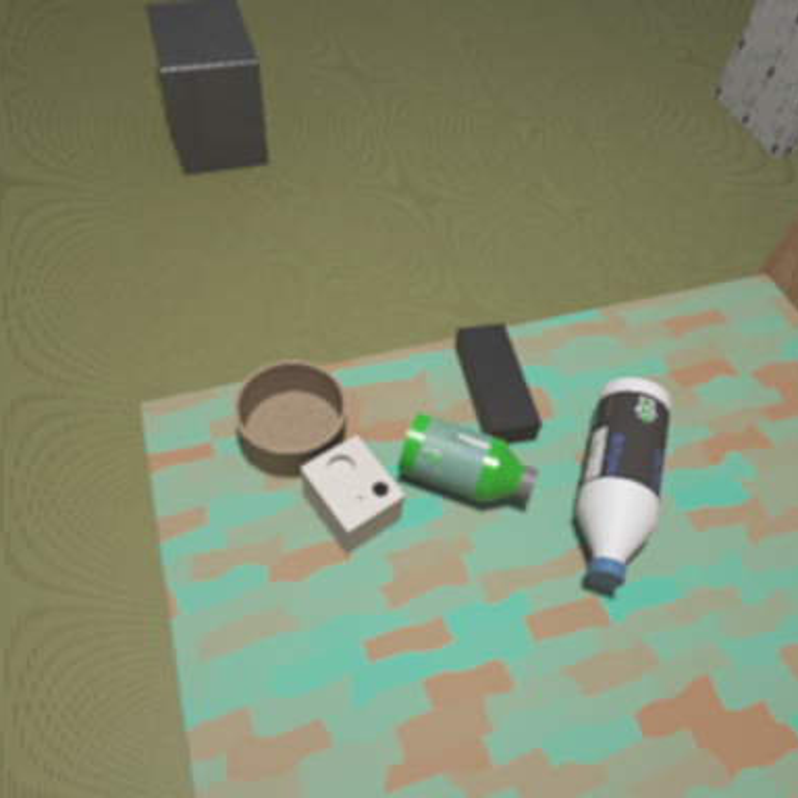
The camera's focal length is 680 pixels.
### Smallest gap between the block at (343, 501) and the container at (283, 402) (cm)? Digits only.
0.9

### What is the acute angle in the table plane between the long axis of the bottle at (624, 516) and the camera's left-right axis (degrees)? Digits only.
71

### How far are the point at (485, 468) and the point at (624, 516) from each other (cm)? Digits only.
12.2

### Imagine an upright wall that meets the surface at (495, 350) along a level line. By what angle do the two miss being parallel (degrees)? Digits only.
90

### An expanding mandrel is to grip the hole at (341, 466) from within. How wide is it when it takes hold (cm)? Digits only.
2.5

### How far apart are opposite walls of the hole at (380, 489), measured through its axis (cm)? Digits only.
1.5

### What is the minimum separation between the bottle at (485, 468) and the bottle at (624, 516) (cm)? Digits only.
4.0

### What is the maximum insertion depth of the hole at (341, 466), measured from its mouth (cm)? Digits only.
1.0

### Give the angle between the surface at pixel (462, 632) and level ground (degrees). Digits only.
0

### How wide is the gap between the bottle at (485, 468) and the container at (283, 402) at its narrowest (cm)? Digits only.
5.9

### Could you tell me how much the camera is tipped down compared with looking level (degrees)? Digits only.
55

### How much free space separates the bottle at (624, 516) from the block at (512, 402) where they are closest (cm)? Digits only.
4.6

